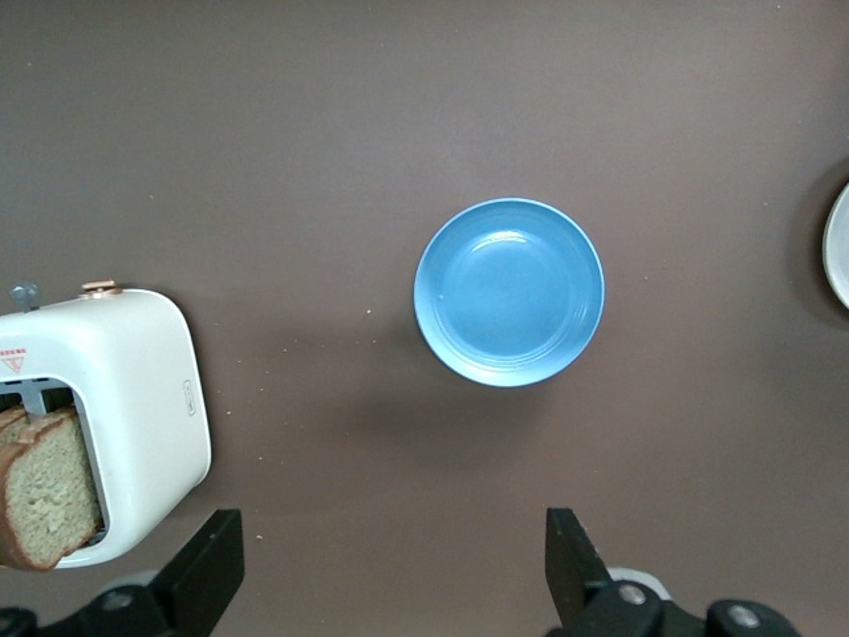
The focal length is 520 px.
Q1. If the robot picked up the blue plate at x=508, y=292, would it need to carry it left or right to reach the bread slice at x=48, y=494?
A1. left

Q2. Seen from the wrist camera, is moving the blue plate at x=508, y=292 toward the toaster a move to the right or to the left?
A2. left

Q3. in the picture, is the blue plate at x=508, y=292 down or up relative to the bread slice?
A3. up

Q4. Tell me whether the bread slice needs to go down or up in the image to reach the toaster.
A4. up

